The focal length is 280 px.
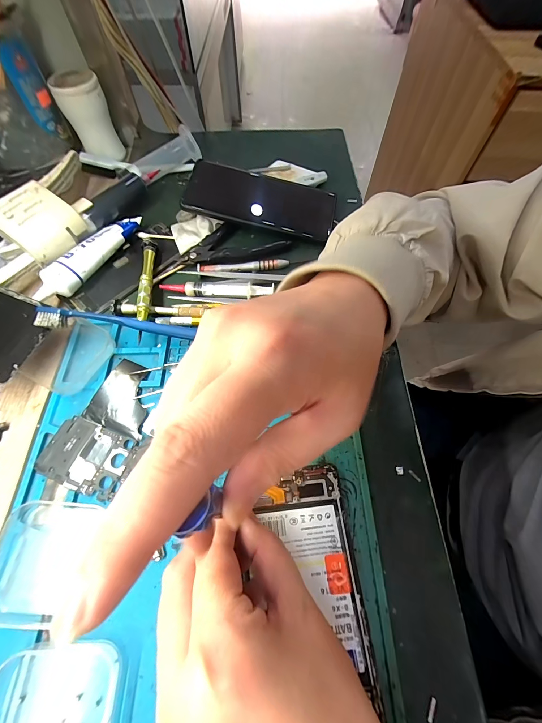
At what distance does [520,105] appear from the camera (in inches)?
18.17

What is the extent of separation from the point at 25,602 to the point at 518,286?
41.8 centimetres

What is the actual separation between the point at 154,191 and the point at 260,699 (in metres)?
0.450

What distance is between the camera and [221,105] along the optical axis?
5.942ft

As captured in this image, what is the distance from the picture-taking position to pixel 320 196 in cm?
32.7

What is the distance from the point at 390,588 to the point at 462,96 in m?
0.825

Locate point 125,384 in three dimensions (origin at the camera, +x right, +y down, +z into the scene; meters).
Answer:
(-0.121, 0.019, 0.235)

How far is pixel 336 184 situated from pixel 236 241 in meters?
0.147

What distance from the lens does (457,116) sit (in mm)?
600

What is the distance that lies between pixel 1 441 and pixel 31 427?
22mm

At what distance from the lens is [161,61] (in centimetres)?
83.5

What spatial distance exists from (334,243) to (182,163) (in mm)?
280

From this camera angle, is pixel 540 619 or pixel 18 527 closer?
pixel 18 527

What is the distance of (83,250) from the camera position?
10.98 inches

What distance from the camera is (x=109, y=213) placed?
1.057 feet

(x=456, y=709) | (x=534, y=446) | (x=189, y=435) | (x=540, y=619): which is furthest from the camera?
(x=534, y=446)

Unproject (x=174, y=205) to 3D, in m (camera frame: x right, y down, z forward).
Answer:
(-0.122, -0.196, 0.356)

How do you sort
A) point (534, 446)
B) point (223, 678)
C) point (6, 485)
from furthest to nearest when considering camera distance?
point (534, 446) → point (6, 485) → point (223, 678)

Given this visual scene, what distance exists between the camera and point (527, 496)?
266 millimetres

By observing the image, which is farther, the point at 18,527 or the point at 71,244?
the point at 71,244

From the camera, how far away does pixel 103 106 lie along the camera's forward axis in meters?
0.345

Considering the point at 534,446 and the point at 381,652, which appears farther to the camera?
the point at 534,446

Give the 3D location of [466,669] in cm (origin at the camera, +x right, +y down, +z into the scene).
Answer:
(11.1, 17.5, 16.1)
